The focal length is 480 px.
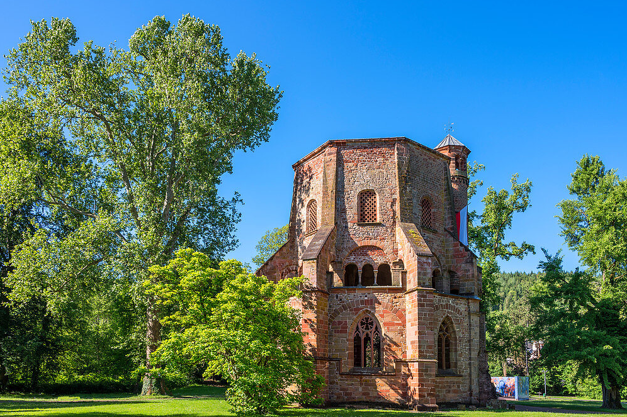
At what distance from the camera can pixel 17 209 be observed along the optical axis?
2835cm

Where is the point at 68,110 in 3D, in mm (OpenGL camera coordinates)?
(-12725, 5091, -25230)

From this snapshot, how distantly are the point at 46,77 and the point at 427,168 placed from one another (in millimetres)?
19953

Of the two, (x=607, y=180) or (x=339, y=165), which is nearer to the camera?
(x=339, y=165)

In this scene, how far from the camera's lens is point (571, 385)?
160 ft

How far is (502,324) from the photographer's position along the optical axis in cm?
3536

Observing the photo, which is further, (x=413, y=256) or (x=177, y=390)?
(x=177, y=390)

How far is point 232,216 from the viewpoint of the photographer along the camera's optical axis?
28571 mm

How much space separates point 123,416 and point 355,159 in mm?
15373

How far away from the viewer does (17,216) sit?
28.1m

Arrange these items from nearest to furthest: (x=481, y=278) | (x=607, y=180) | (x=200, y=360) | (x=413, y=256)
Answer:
(x=200, y=360) < (x=413, y=256) < (x=481, y=278) < (x=607, y=180)

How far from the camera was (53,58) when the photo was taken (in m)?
24.5

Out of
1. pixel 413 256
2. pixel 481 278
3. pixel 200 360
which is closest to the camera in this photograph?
pixel 200 360

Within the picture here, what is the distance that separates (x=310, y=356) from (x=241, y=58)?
1664 centimetres

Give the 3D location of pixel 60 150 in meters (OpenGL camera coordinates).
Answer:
(-13.47, 3.11, -25.81)

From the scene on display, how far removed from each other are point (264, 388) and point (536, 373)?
154ft

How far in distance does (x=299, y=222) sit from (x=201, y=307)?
10059mm

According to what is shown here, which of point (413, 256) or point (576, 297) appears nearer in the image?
point (413, 256)

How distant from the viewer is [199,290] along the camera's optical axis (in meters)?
18.1

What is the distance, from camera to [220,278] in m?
17.9

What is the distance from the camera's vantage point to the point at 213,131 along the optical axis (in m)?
25.6

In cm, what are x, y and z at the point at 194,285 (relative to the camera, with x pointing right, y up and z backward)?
(-434, -280, -1756)

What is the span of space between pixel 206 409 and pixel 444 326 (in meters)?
11.2
